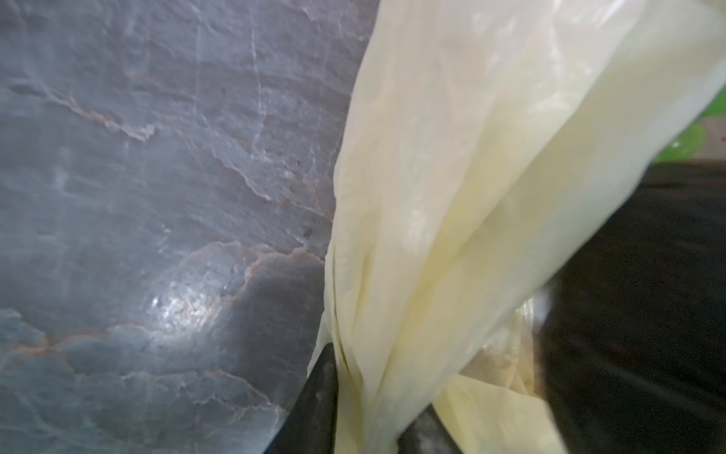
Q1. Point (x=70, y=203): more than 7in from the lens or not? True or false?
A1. false

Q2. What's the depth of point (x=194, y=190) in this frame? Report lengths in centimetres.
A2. 8.4cm

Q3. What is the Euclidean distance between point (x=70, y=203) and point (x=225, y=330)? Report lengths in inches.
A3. 2.3in

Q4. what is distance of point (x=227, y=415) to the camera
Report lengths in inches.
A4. 3.5in

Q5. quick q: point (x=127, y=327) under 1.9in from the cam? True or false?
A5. false

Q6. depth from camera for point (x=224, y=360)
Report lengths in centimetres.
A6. 8.9cm

